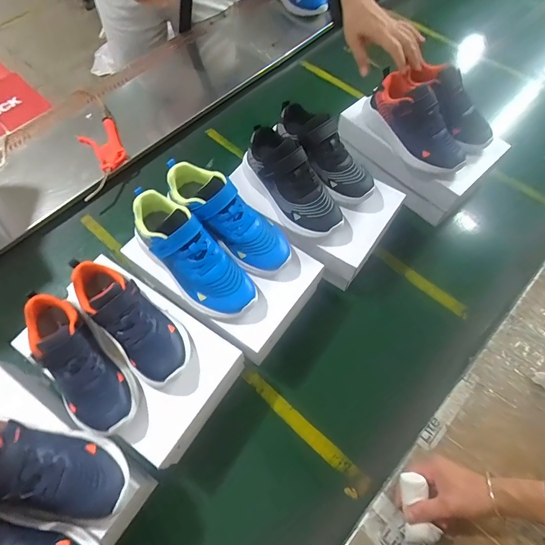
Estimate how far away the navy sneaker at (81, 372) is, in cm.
47.5
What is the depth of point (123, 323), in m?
0.46
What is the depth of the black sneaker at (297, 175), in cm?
61.7
